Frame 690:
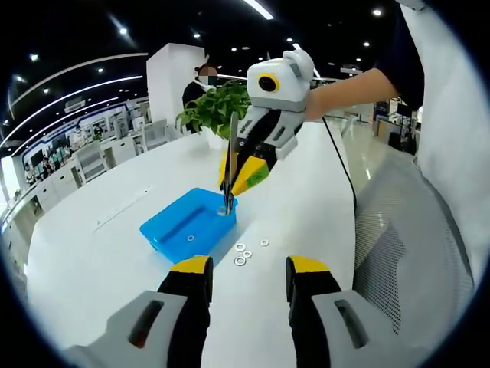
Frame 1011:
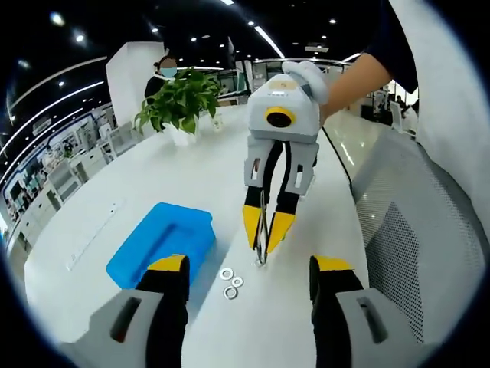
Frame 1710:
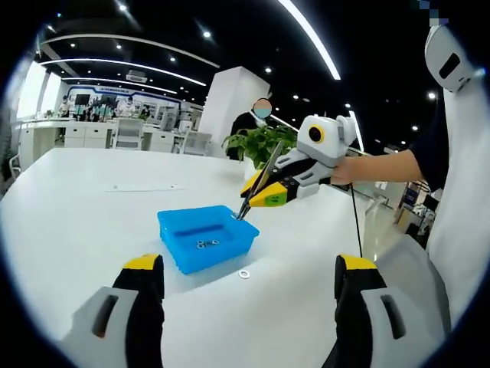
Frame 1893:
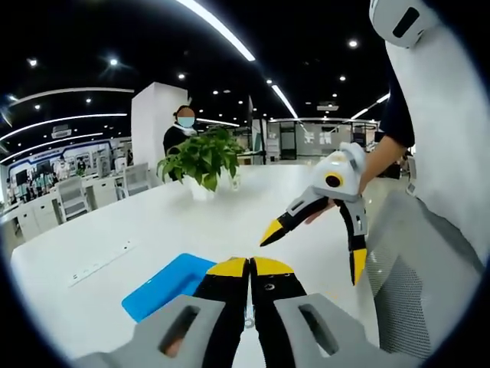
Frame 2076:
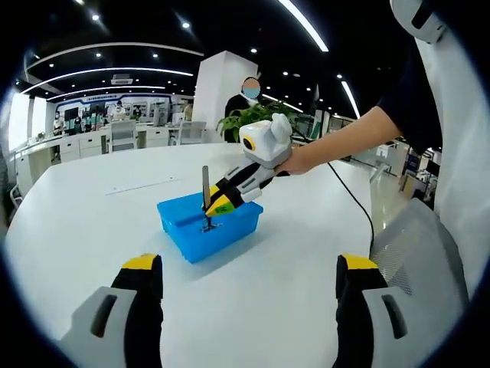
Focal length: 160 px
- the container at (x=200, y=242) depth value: 21 cm
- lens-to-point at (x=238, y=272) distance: 21 cm
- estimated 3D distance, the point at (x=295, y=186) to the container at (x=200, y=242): 46 cm
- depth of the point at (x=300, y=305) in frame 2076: 16 cm
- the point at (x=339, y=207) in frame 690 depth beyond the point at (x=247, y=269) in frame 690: 11 cm
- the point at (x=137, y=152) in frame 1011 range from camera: 77 cm
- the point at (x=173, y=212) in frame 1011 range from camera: 26 cm
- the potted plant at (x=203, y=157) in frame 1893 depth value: 60 cm
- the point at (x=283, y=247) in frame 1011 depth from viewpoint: 23 cm
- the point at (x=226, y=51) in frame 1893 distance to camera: 232 cm
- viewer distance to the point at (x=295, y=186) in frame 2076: 59 cm
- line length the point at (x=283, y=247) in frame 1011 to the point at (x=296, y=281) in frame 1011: 6 cm
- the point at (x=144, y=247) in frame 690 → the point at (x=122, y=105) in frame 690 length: 604 cm
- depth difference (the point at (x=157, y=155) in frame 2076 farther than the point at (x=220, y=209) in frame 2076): 48 cm
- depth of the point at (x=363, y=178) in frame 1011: 29 cm
